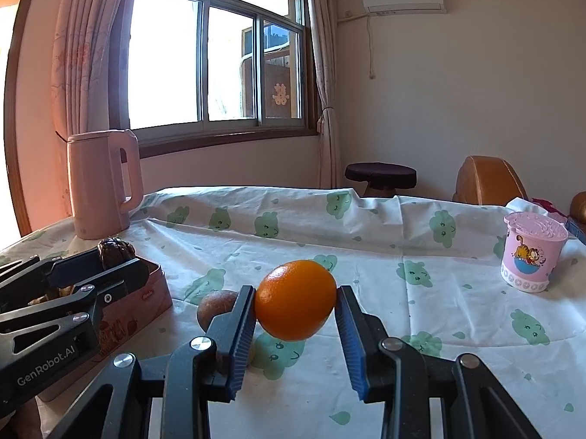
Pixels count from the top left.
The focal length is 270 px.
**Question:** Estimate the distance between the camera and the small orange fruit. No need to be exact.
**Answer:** Around 11cm.

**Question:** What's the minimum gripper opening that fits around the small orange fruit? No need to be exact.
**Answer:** My estimate is 3cm.

